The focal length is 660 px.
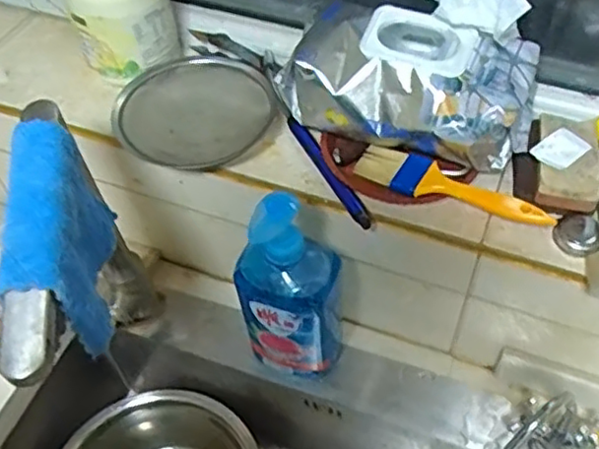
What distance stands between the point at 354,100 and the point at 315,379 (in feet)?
1.053

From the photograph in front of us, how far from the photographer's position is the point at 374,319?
0.784m

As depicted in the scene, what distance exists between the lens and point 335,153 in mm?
648

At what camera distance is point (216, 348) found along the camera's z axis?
766mm

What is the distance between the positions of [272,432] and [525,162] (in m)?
0.504

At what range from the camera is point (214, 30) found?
77.8cm

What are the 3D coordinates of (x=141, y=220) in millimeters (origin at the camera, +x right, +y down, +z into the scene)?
(-194, -5, 817)

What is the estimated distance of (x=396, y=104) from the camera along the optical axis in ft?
1.945

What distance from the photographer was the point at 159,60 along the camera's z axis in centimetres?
73.4

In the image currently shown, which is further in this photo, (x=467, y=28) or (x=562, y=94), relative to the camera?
(x=562, y=94)

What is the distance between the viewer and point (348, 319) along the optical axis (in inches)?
30.59

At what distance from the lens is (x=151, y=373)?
0.948m

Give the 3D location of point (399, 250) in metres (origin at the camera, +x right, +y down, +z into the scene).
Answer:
(0.100, 0.026, 0.654)

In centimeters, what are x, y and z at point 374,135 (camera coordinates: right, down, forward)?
(7.1, -8.4, 61.8)

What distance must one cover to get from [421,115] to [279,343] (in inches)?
10.82

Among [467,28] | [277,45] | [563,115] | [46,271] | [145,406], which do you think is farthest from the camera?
[145,406]

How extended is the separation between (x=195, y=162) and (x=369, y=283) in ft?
0.838

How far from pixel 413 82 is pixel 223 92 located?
0.236 m

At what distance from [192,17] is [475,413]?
0.554 metres

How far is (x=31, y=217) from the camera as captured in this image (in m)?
0.489

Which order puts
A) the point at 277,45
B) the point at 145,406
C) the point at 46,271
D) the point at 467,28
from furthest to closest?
1. the point at 145,406
2. the point at 277,45
3. the point at 467,28
4. the point at 46,271

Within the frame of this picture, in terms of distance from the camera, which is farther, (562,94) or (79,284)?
(562,94)

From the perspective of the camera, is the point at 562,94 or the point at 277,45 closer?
the point at 562,94
